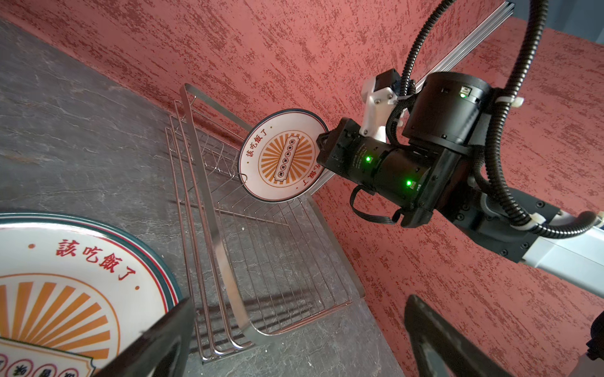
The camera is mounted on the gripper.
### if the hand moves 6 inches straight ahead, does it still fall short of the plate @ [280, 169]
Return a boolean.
true

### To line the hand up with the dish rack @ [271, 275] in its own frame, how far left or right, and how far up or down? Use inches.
2.0 inches to the left, 9.4 inches down

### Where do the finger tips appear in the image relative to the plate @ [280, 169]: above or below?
below

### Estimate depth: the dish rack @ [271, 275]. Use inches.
about 16.1 inches

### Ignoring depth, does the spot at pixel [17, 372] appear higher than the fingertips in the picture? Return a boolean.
false

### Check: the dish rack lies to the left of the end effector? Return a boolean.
true

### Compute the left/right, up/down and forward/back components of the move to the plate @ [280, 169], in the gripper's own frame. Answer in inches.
1.2 inches to the left, 2.5 inches down, 12.1 inches forward

